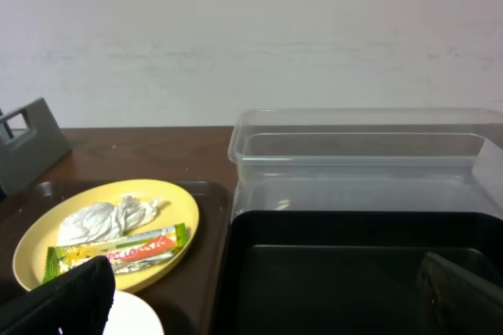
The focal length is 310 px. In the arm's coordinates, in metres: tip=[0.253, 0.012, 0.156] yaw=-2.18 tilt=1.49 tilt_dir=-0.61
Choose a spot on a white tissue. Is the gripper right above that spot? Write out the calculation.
White tissue: at (110, 218)
Where the gripper would land: below the picture
Offset right in the picture: about -0.167 m
Offset up in the picture: about 0.193 m
Picture right, in the arm's axes = (cos(yaw), sin(yaw)) = (cos(-2.18), sin(-2.18)) = (-0.572, -0.820)
Picture up, in the arm's axes = (-sin(yaw), cos(yaw)) = (0.820, -0.572)
Move = offset right * picture right + offset up * picture up = -0.167 * (-0.572, -0.820) + 0.193 * (0.820, -0.572) = (0.254, 0.027) m
Target = tip + move = (0.253, 0.012) + (0.254, 0.027) = (0.507, 0.039) m
Distance to move = sqrt(0.254^2 + 0.027^2) = 0.255 m
Lined up (within 0.02 m)? 0.255 >= 0.02, so no
